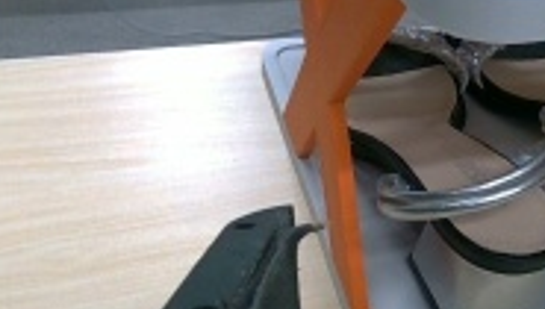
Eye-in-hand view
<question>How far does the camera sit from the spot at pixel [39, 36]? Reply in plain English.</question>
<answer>The spot at pixel [39, 36] is at a depth of 175.3cm.</answer>
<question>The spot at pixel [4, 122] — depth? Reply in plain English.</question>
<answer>From the lens, the spot at pixel [4, 122] is about 39.8cm away.</answer>
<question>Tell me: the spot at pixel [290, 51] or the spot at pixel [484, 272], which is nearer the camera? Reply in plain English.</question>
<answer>Comparing the spot at pixel [290, 51] with the spot at pixel [484, 272], the nearer to the camera is the spot at pixel [484, 272].</answer>
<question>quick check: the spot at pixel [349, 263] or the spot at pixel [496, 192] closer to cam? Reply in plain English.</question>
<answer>Between the spot at pixel [349, 263] and the spot at pixel [496, 192], the one more in the foreground is the spot at pixel [496, 192].</answer>
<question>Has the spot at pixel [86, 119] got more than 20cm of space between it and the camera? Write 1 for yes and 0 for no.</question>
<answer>1</answer>
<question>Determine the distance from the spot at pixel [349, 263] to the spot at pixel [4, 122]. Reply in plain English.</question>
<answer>The estimated distance from the spot at pixel [4, 122] to the spot at pixel [349, 263] is 23.1cm.</answer>
